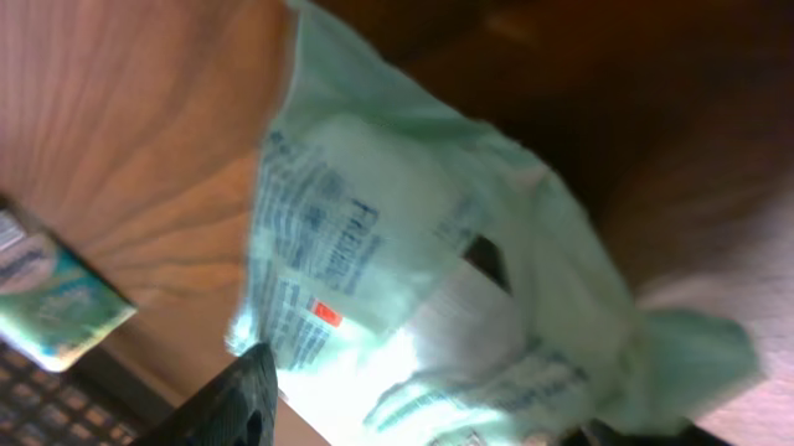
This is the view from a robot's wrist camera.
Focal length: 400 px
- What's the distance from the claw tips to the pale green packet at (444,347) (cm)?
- Approx. 2.9 centimetres.
